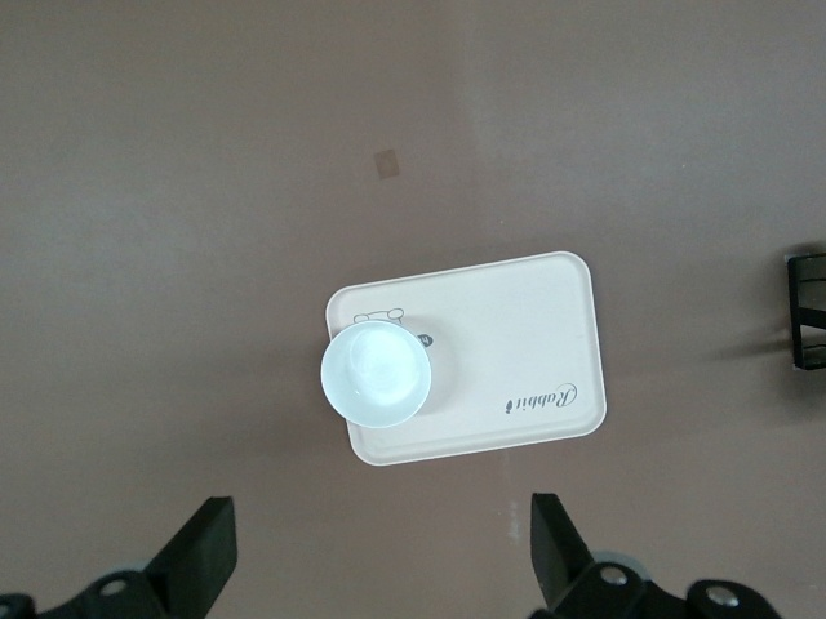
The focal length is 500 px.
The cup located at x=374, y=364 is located forty-one centimetres from the end effector's fingertips.
